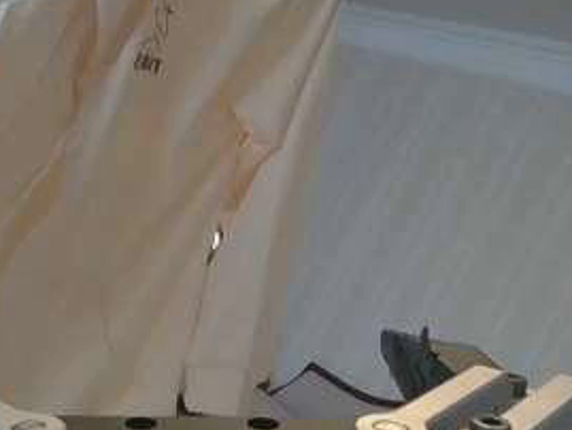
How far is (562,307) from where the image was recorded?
364.5 cm

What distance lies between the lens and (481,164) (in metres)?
4.103

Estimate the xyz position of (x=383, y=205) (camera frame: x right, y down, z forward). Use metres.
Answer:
(0.473, -0.054, 4.323)

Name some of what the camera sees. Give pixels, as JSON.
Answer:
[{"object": "clothes", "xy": [47, 167]}]

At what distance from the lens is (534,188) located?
153.75 inches

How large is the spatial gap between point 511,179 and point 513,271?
0.435m

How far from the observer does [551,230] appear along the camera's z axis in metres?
3.792

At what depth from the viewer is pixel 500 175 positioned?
4.022 metres

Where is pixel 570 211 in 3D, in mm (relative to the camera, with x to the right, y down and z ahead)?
(1183, -23, 3775)

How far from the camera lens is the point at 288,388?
4.095 m

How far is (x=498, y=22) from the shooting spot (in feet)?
13.475

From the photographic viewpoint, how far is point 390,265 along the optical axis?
4.183 meters
